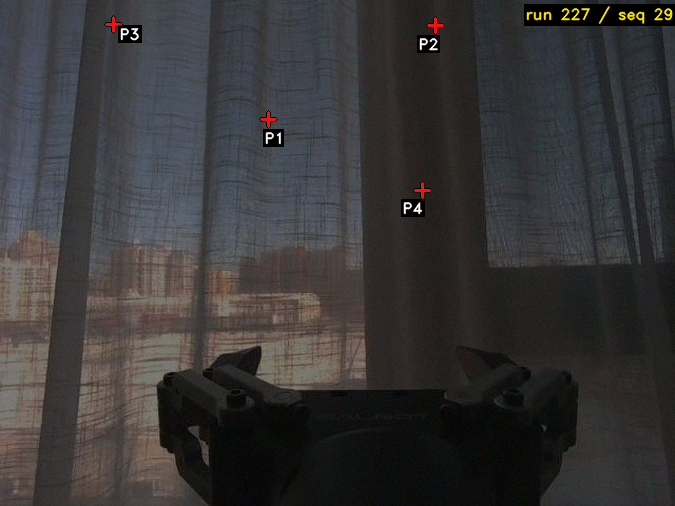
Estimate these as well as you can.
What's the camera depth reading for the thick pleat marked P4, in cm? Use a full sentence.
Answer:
The z-distance from the camera to the thick pleat marked P4 is 63cm.
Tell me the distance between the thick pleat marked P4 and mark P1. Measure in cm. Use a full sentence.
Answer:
The real-world distance between the thick pleat marked P4 and mark P1 is approximately 27cm.
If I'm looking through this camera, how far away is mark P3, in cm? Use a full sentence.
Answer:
In this image, the depth of mark P3 is roughly 67cm.
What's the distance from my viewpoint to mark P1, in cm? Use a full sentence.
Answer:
From where the picture was taken, mark P1 is about 66cm away.
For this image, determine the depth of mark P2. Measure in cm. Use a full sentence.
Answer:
The distance between the camera and mark P2 comes out to 67cm.
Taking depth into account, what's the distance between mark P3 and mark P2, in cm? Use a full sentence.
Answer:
The straight-line distance between mark P3 and mark P2 is 52cm.
